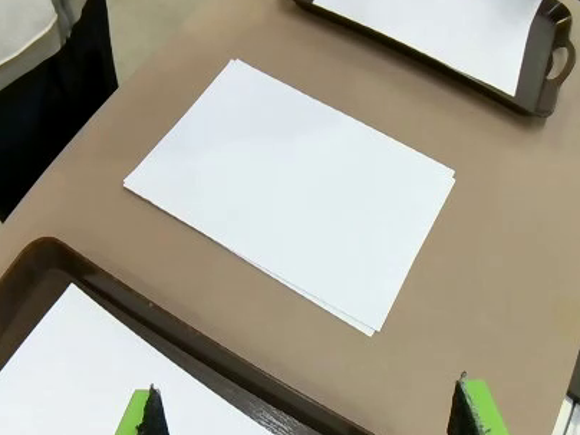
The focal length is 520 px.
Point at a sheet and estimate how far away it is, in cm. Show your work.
Pixel: (316, 197)
Opposite edges: (186, 116), (415, 255)
Size in the image = sqrt((415 - 186)**2 + (255 - 116)**2) = 268 px
Real size ~ 29.2 cm
Distance = focal length * real size / size in the image = 520 * 29.2 / 268 = 56.7 cm
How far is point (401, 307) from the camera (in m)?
0.496
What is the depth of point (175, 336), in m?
0.446
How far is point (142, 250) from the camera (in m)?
0.492
